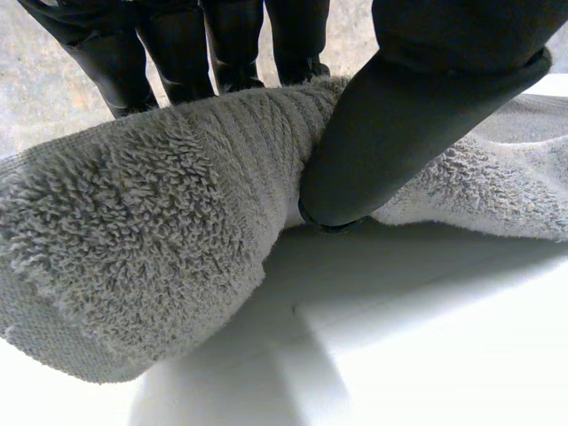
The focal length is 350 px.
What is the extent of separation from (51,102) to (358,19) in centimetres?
58.5

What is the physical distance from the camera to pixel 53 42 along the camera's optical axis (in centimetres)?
54.5

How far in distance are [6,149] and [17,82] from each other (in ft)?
0.36

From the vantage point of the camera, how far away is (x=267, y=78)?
681mm

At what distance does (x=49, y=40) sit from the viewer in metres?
0.54

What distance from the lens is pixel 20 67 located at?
541mm

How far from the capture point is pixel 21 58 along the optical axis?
538 mm

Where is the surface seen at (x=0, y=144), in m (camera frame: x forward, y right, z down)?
(0.566, -0.466, -0.118)

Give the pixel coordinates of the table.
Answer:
(400, 337)

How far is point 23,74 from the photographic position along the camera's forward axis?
21.46 inches

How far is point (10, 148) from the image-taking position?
0.57 meters

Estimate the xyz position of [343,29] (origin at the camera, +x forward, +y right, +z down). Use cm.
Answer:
(69.2, 11.8, -37.2)

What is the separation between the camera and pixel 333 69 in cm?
71.0
